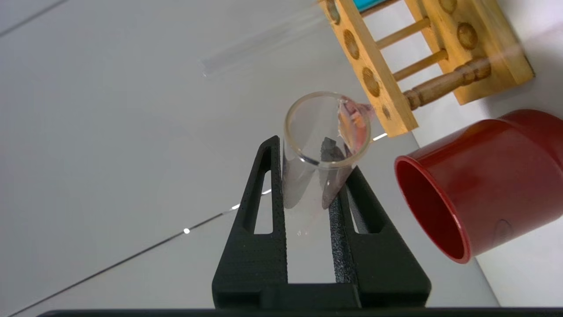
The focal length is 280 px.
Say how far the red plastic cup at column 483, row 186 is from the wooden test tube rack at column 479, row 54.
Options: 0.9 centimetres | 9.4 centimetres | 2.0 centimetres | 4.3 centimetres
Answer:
9.4 centimetres
